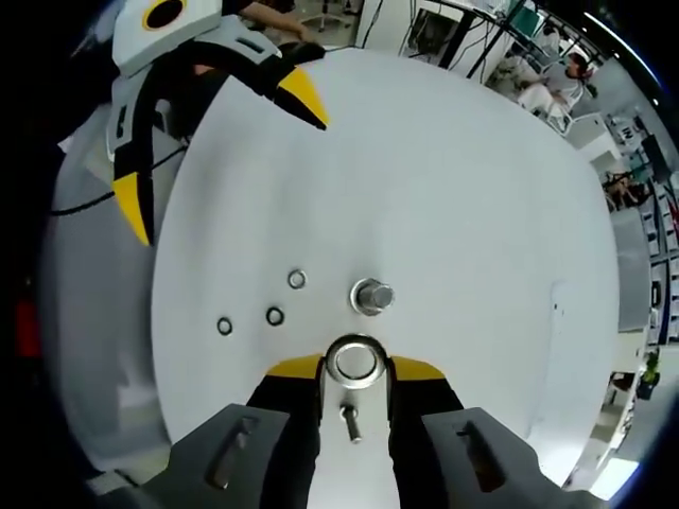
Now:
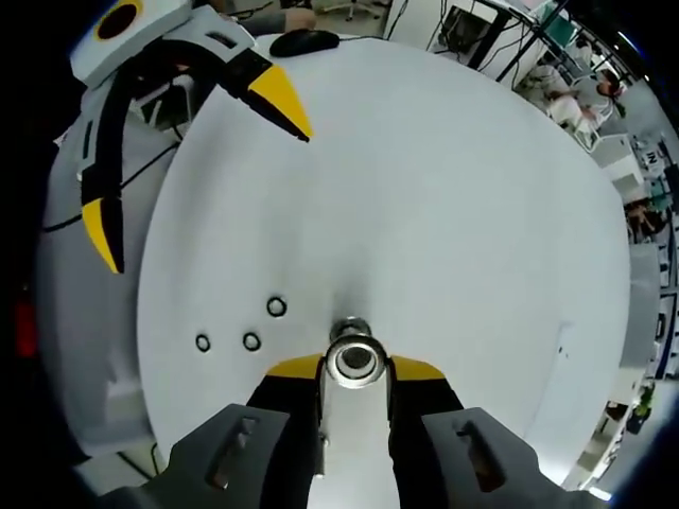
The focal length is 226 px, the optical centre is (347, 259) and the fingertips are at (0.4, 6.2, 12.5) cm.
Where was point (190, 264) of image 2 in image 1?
[208, 253]
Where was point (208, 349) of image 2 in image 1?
[230, 331]
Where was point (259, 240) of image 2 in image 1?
[275, 223]
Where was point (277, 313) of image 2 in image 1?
[297, 285]
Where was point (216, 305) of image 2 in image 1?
[238, 287]
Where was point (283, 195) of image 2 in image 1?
[295, 185]
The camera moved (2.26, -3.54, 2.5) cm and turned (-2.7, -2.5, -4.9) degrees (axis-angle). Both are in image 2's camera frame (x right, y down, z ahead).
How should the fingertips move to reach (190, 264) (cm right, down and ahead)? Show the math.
In image 1: (208, 253)
Lens distortion: too large to triangulate
Depth ≈ 18.7 cm
Right of the camera ≈ -15.9 cm
Down from the camera ≈ 0.5 cm
From the fingertips = (right, down, depth) − fingertips = (-15.9, 0.5, 18.7) − (0.4, 6.2, 12.5) = (-16.3, -5.7, 6.2) cm
Between the fingers? no
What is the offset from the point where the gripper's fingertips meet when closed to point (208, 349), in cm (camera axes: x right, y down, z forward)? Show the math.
In image 1: (230, 331)
Lens distortion: too large to triangulate
Depth ≈ 17.8 cm
Right of the camera ≈ -13.7 cm
Down from the camera ≈ 8.8 cm
From the fingertips = (right, down, depth) − fingertips = (-13.7, 8.8, 17.8) − (0.4, 6.2, 12.5) = (-14.1, 2.6, 5.3) cm
Between the fingers? no
